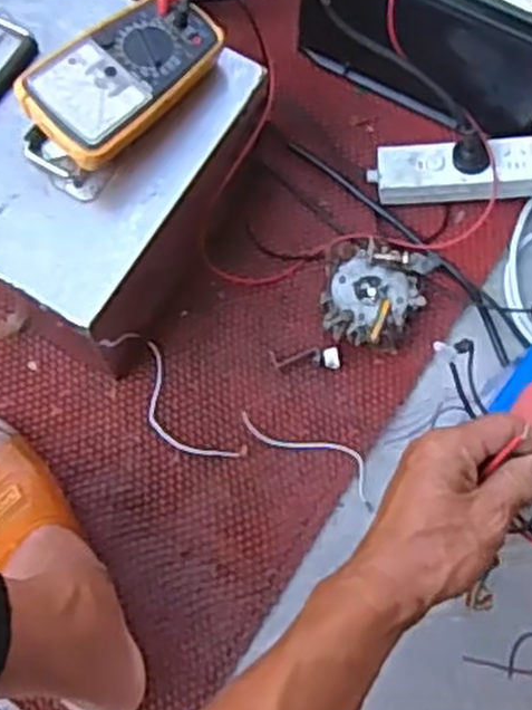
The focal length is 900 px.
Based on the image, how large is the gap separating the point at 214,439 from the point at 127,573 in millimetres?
134

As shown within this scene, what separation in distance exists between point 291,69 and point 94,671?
596 millimetres

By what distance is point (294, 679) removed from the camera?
1.434 feet

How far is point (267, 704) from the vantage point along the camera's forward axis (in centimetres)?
42.5

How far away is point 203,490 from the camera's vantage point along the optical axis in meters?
0.805

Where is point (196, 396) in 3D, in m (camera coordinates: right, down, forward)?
(-0.064, 0.035, 0.825)

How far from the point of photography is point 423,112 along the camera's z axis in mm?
896

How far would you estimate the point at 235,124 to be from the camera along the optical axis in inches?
28.31

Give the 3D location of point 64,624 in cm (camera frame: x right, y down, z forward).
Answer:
(-13.9, 18.1, 63.8)

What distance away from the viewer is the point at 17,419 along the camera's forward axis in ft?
2.656

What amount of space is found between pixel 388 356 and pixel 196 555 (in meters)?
0.243

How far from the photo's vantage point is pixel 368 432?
2.673 ft

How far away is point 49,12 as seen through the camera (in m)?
0.735

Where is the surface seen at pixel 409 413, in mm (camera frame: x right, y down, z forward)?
(128, 49, 822)

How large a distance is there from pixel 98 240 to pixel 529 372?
0.347 metres

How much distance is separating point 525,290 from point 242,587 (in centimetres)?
37.4

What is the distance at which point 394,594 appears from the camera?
488 millimetres

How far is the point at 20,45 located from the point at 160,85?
0.146 metres
